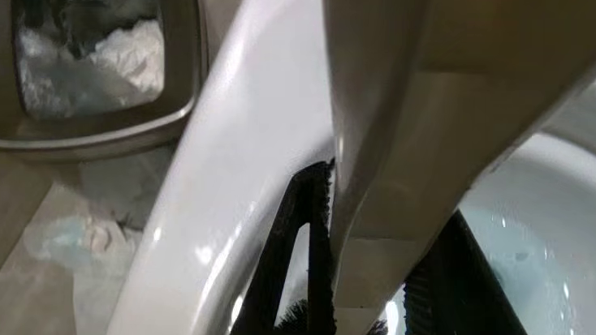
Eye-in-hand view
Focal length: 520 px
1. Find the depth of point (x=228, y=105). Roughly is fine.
Approx. 261 mm
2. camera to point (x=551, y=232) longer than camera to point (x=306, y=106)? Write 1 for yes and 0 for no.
1
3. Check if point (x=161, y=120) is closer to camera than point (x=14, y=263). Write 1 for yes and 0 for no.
1
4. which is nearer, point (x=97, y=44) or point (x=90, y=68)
Point (x=90, y=68)
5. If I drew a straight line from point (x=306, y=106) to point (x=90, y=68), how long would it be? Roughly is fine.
Approx. 285 mm
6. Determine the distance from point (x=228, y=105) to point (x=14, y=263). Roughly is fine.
Approx. 529 mm
